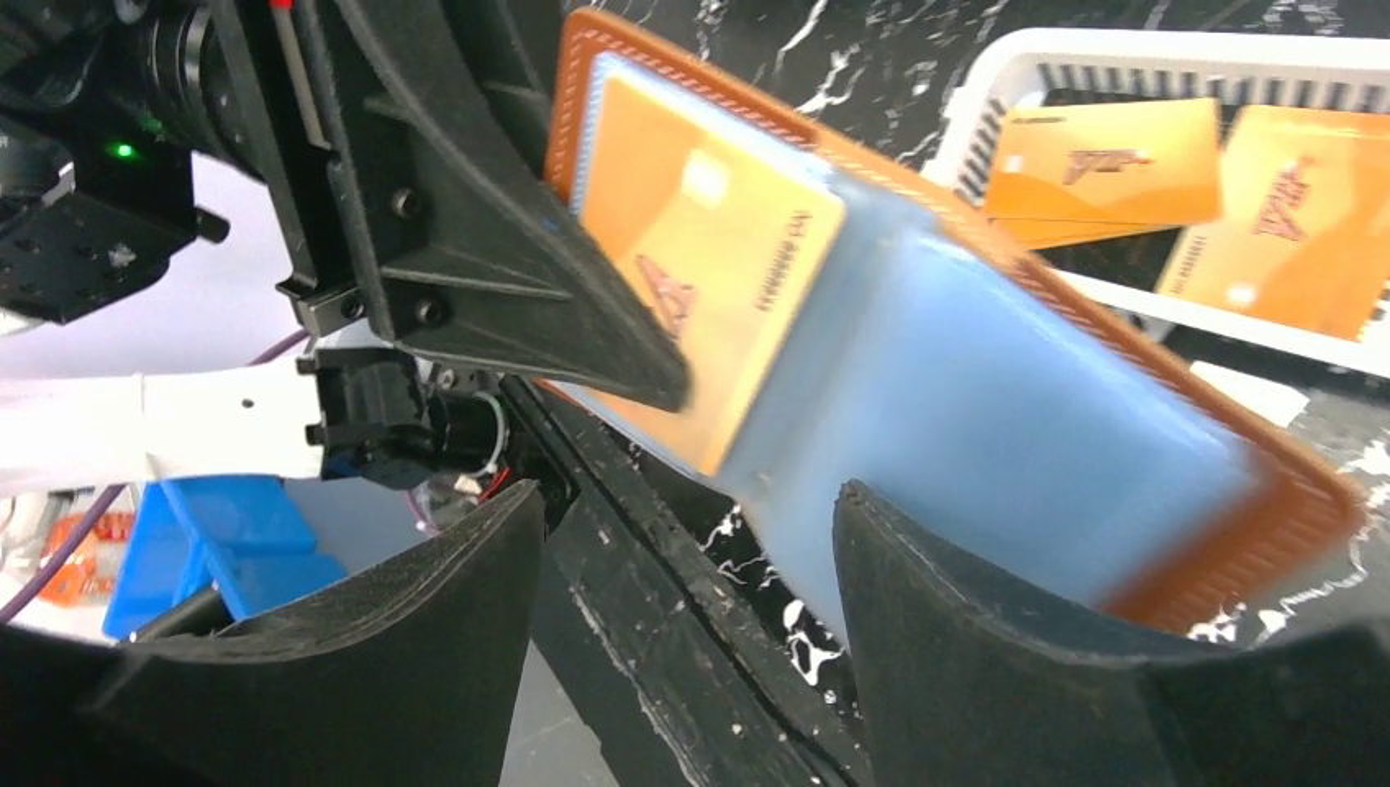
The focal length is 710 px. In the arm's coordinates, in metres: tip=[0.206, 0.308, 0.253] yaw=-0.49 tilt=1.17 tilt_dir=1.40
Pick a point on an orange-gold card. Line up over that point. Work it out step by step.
Orange-gold card: pixel (1102, 164)
Spot straight below the gripper: (763, 497)
Error right in the image ≈ 0.067 m
Error up in the image ≈ 0.151 m
Image right, in the arm's axes = (cos(yaw), sin(yaw)) = (cos(-0.49), sin(-0.49)) = (0.882, -0.471)
Image up, in the arm's axes = (-sin(yaw), cos(yaw)) = (0.471, 0.882)
Move = error right × image right + error up × image up = 0.067 × (0.882, -0.471) + 0.151 × (0.471, 0.882) = (0.130, 0.102) m
New position = tip + move = (0.206, 0.308) + (0.130, 0.102) = (0.336, 0.410) m
Length of the move = √(0.130² + 0.102²) = 0.165 m
Lined up to begin with (within 0.02 m)? 0.165 ≥ 0.02, so no
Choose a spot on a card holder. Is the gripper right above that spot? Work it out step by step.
Card holder: pixel (1266, 532)
Spot straight below the gripper: (763, 497)
Error right in the image ≈ 0.096 m
Error up in the image ≈ -0.010 m
Image right, in the arm's axes = (cos(yaw), sin(yaw)) = (cos(-0.49), sin(-0.49)) = (0.882, -0.471)
Image up, in the arm's axes = (-sin(yaw), cos(yaw)) = (0.471, 0.882)
Move = error right × image right + error up × image up = 0.096 × (0.882, -0.471) + (-0.010) × (0.471, 0.882) = (0.080, -0.054) m
New position = tip + move = (0.206, 0.308) + (0.080, -0.054) = (0.286, 0.254) m
Length of the move = √(0.080² + (-0.054)²) = 0.097 m
Lined up (within 0.02 m)? 0.097 ≥ 0.02, so no
